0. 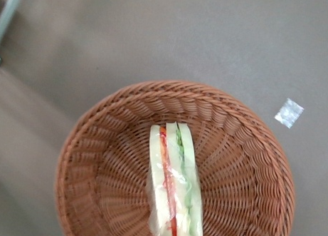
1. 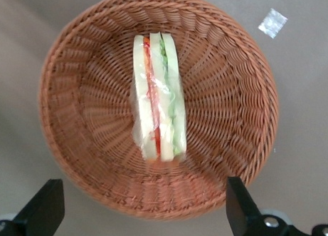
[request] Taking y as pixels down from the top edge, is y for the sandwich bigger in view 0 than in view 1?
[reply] Yes
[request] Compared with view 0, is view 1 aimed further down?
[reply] Yes
